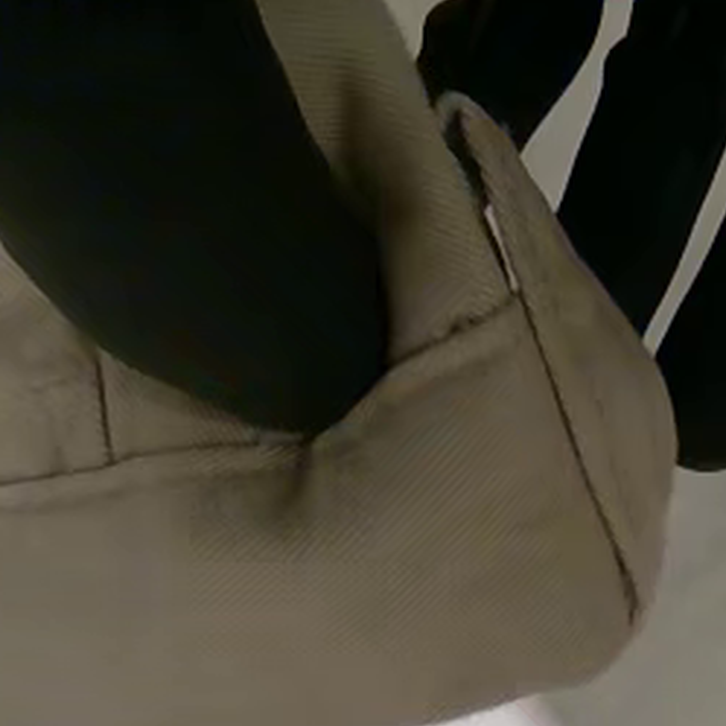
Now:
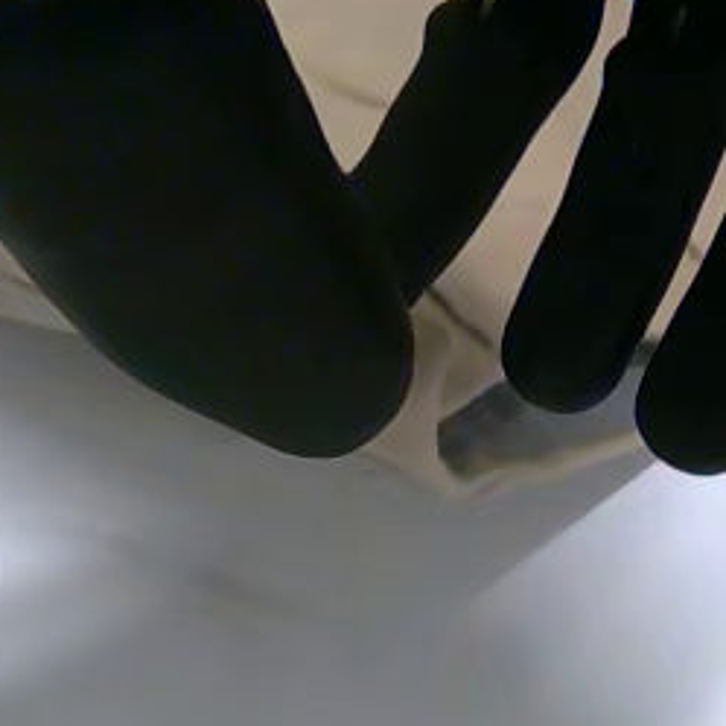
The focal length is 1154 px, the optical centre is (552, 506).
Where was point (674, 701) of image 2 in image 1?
out of view
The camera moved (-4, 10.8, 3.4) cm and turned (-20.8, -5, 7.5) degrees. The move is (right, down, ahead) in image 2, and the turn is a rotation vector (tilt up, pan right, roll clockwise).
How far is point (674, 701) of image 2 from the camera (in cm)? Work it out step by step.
Same point in image 1: out of view, so can't triangulate
Depth ≈ 22.9 cm
